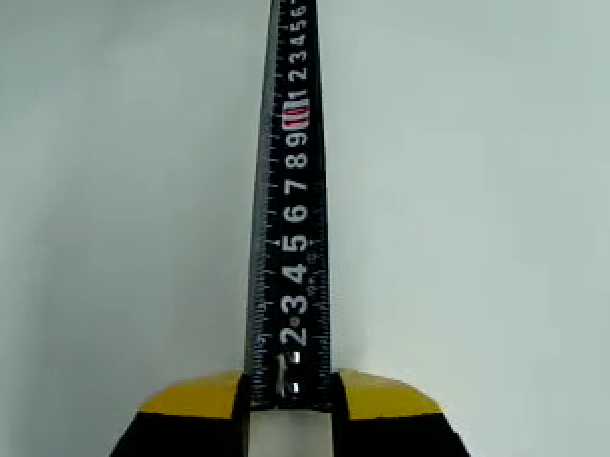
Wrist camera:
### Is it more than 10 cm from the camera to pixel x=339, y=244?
yes

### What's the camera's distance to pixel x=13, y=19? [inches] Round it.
about 8 in

